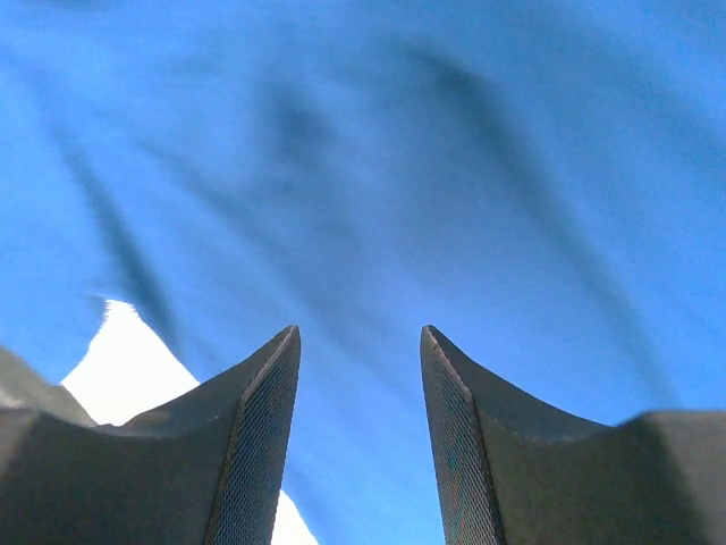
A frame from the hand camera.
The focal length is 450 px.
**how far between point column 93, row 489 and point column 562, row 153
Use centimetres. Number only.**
18.9

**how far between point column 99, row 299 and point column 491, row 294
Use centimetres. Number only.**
22.9

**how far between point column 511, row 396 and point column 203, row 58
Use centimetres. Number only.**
19.2

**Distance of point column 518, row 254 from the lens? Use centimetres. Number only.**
20.3

